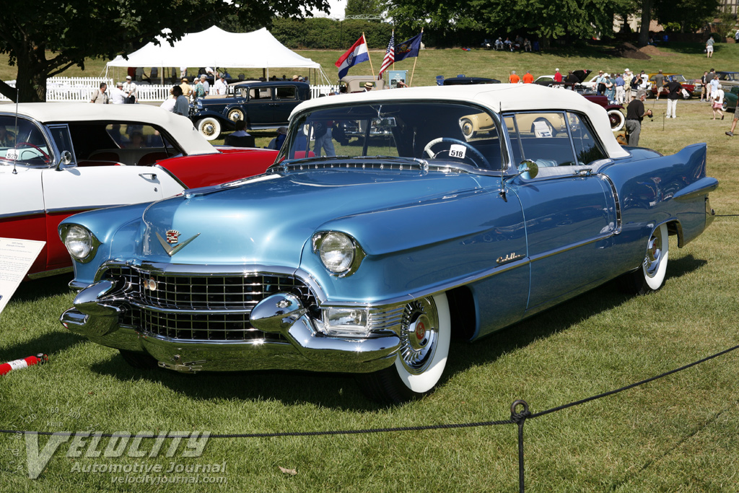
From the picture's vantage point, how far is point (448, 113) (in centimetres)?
439

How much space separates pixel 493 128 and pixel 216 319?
208cm

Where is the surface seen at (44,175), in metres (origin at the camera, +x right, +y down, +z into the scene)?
(-2.75, -0.60, 6.04)

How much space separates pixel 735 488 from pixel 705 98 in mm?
34894

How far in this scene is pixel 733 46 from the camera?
63.7 metres

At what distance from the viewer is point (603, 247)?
4.89 meters

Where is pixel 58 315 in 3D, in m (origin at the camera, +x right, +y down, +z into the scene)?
(-2.44, 0.54, 5.61)

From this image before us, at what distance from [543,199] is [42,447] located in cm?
301

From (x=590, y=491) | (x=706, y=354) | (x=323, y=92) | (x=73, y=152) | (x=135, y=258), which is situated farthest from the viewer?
(x=323, y=92)

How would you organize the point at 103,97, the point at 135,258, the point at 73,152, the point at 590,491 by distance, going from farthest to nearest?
the point at 103,97, the point at 73,152, the point at 135,258, the point at 590,491

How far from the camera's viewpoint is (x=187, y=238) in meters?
3.43

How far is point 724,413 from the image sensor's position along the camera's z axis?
358 centimetres

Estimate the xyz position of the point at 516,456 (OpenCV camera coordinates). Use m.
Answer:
(0.66, 0.94, 3.20)

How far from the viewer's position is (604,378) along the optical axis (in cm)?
409

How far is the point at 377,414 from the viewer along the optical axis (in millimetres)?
3547

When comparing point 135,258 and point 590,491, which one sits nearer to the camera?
point 590,491

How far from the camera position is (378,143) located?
4598mm

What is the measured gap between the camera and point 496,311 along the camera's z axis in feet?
13.0

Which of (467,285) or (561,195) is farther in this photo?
(561,195)

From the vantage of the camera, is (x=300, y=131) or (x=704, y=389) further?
(x=300, y=131)

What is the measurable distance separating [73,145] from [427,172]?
4.25 metres

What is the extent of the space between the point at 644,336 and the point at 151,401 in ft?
10.6

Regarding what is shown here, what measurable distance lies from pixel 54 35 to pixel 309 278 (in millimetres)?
8394
